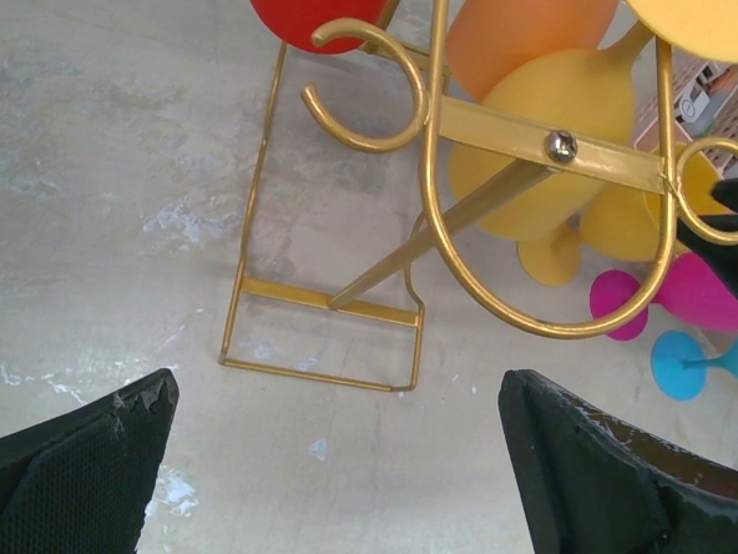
Prompt: What's the distance to the surface at (288,91) from the camera position in centimetres?
Response: The distance from the camera to the surface at (288,91) is 49.3 cm.

Prompt: Estimate the camera's range to the surface at (714,194). Give it in centimetres.
Response: Measured from the camera, the surface at (714,194) is 33.4 cm away.

Prompt: What's the range from the camera to the surface at (10,379) in centimetres?
Response: Looking through the camera, the surface at (10,379) is about 38.2 cm away.

Prompt: What's the z-distance of the surface at (140,68) from the camera in centimetres?
Response: The picture puts the surface at (140,68) at a depth of 45.6 cm.

Prompt: What's the camera depth reading for the surface at (460,458) in centimetres?
Response: The depth of the surface at (460,458) is 47.1 cm.

Prompt: How far does the camera sit from the surface at (232,351) in centimetres?
Response: The distance from the camera to the surface at (232,351) is 43.2 cm.

Prompt: How far is the surface at (220,464) from where the picture was taken in centimetres?
Response: The z-distance from the camera to the surface at (220,464) is 41.2 cm.

Prompt: Any idea how far the surface at (220,464) is from the surface at (140,68) in centimetres?
Response: In the real scene, the surface at (220,464) and the surface at (140,68) are separated by 33.4 cm, point to point.

